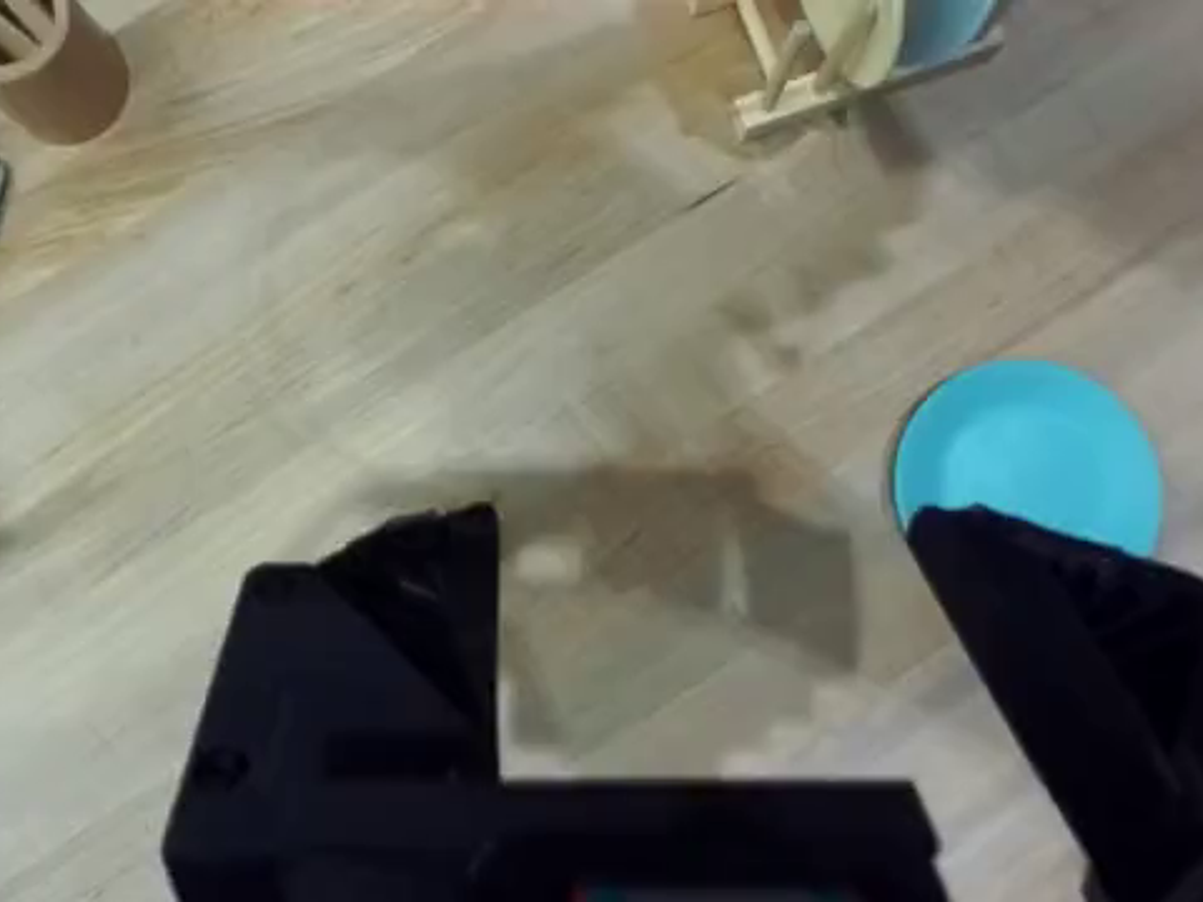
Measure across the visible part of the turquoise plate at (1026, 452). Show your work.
Physical span ≈ 11.4 cm
Opposite edges: (895, 439), (1159, 464)
Span in the image = sqrt((1159 - 895)^2 + (464 - 439)^2) = 265 px
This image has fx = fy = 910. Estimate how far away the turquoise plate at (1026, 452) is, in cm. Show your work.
Distance = focal length * physical span / span in the image = 910 * 11.4 / 265 = 39.1 cm
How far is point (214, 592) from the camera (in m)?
0.41
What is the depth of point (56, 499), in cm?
41.9
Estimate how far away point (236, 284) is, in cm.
43.0
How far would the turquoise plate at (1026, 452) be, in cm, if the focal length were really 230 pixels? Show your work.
Distance = focal length * physical span / span in the image = 230 * 11.4 / 265 = 9.9 cm
